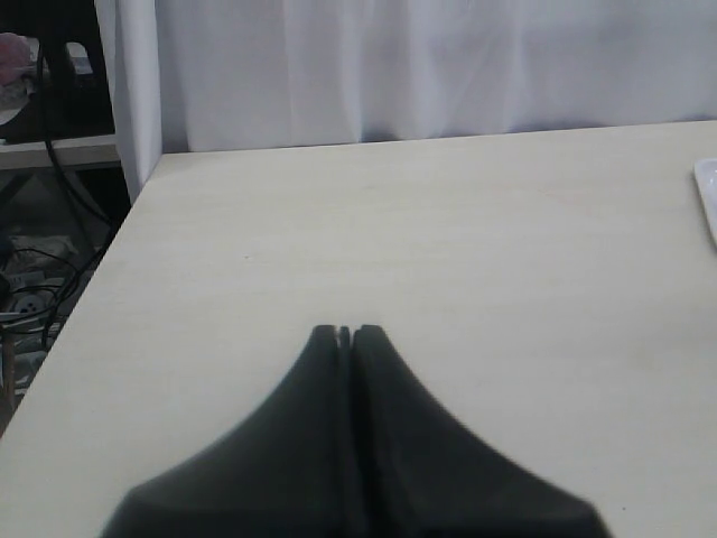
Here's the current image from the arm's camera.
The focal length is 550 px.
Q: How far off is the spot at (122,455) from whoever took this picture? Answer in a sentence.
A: I'd say 32.0 centimetres.
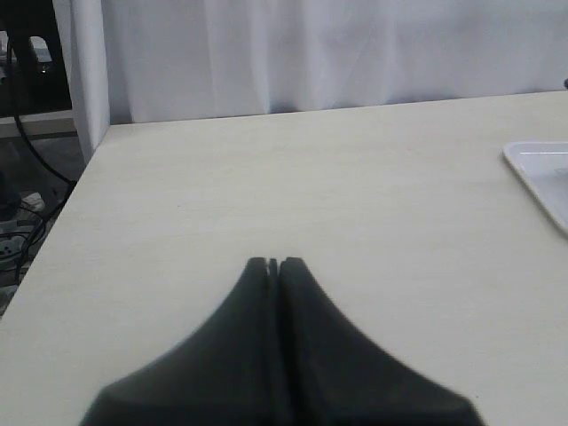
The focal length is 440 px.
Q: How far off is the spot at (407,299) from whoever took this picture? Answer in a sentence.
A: I'd say 35.4 centimetres.
